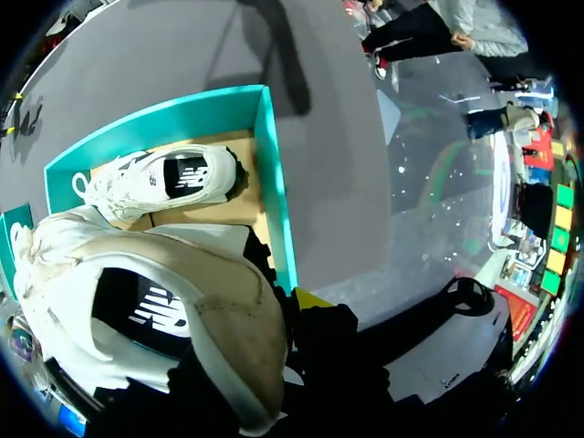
Query: Can you estimate how far the surface at column 401, row 235 is from the surface at column 430, row 186?
Result: Best guess: 59.9 cm.
Query: camera to the surface at column 430, row 186 distance pls
Result: 146.7 cm or so.
Query: What's the range from the camera to the surface at column 300, row 268?
Result: Around 38.4 cm.
Query: Which lies at the greater depth: the surface at column 401, row 235 or the surface at column 357, row 111?
Result: The surface at column 401, row 235 lies farther out.
Query: distance from camera to the surface at column 165, row 89?
Result: Roughly 24.6 cm from the viewpoint.
Query: Depth reading at the surface at column 313, row 113?
Result: Roughly 32.2 cm.
